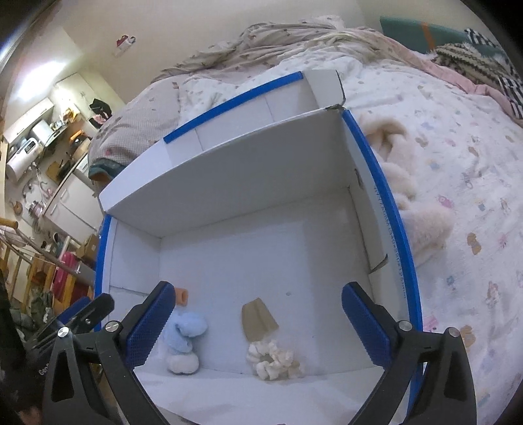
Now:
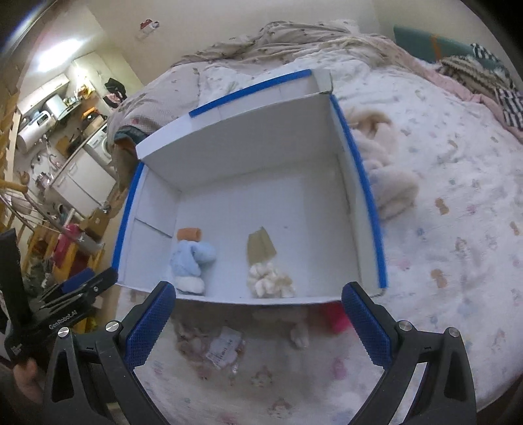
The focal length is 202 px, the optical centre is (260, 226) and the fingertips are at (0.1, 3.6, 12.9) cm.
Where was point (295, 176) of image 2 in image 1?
[297, 219]
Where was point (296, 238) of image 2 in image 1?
[302, 307]
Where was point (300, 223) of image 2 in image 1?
[307, 287]
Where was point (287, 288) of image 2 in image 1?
[294, 370]
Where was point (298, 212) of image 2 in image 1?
[303, 273]
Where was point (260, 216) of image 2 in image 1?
[257, 276]
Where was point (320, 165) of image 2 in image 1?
[328, 203]
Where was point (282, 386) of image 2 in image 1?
out of view
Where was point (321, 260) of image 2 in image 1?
[335, 334]
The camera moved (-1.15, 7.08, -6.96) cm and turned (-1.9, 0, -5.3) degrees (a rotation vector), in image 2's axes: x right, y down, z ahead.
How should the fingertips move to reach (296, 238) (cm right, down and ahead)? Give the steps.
Match in image 1: (302, 307)
Lens distortion: too large to triangulate
Depth ≈ 28.0 cm
Right of the camera = (x − centre x) × depth ÷ focal length = (296 − 260) × 28.0 ÷ 202 = 5.0 cm
Down from the camera = (y − centre y) × depth ÷ focal length = (238 − 226) × 28.0 ÷ 202 = 1.7 cm
From the fingertips = (right, down, depth) − fingertips = (5.0, 1.7, 28.0) − (0.1, 3.6, 12.9) = (4.9, -1.9, 15.1) cm
Between the fingers? no
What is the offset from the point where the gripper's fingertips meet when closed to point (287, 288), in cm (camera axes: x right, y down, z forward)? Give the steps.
Match in image 1: (294, 370)
Lens distortion: too large to triangulate
Depth ≈ 24.6 cm
Right of the camera ≈ 3.5 cm
Down from the camera ≈ 7.9 cm
From the fingertips = (right, down, depth) − fingertips = (3.5, 7.9, 24.6) − (0.1, 3.6, 12.9) = (3.4, 4.3, 11.7) cm
Between the fingers? no
